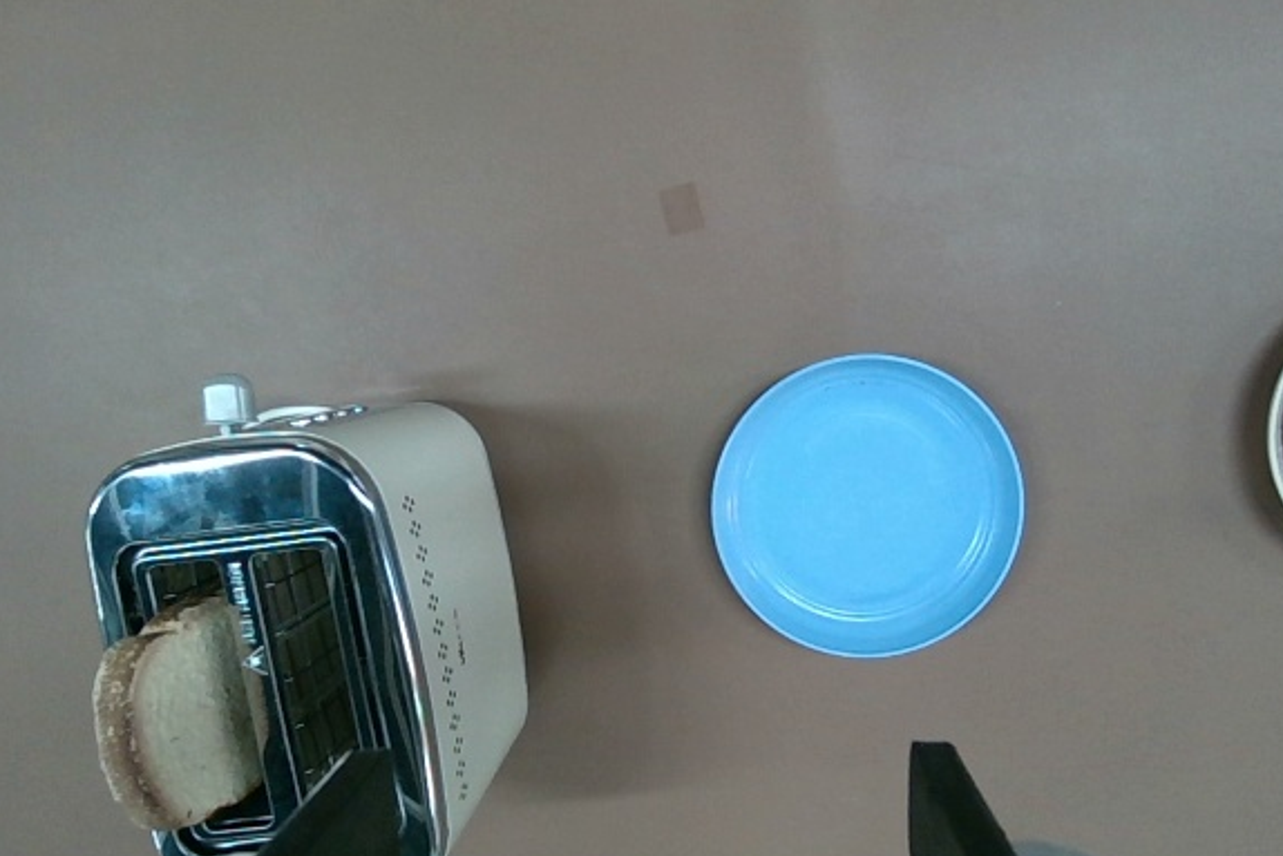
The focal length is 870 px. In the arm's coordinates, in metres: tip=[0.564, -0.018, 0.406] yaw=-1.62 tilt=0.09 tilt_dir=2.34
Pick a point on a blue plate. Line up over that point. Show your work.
Blue plate: at (868, 492)
Where the gripper would land: (735, 436)
Gap right in the picture ≈ 0.086 m
Gap up in the picture ≈ -0.040 m
Picture right, in the arm's axes = (cos(yaw), sin(yaw)) = (cos(-1.62), sin(-1.62)) = (-0.049, -0.999)
Picture up, in the arm's axes = (-sin(yaw), cos(yaw)) = (0.999, -0.049)
Move = gap right × picture right + gap up × picture up = 0.086 × (-0.049, -0.999) + (-0.040) × (0.999, -0.049) = (-0.044, -0.084) m
Target = tip + move = (0.564, -0.018) + (-0.044, -0.084) = (0.520, -0.102) m
Distance to move = √((-0.044)² + (-0.084)²) = 0.095 m
Lined up before moving (within 0.02 m)? 0.095 ≥ 0.02, so no
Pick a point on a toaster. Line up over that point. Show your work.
Toaster: at (345, 524)
Where the gripper would land: (735, 436)
Gap right in the picture ≈ -0.176 m
Gap up in the picture ≈ -0.015 m
Picture right, in the arm's axes = (cos(yaw), sin(yaw)) = (cos(-1.62), sin(-1.62)) = (-0.049, -0.999)
Picture up, in the arm's axes = (-sin(yaw), cos(yaw)) = (0.999, -0.049)
Move = gap right × picture right + gap up × picture up = -0.176 × (-0.049, -0.999) + (-0.015) × (0.999, -0.049) = (-0.006, 0.177) m
Target = tip + move = (0.564, -0.018) + (-0.006, 0.177) = (0.558, 0.159) m
Distance to move = √((-0.006)² + 0.177²) = 0.177 m
Lined up before moving (within 0.02 m)? 0.177 ≥ 0.02, so no
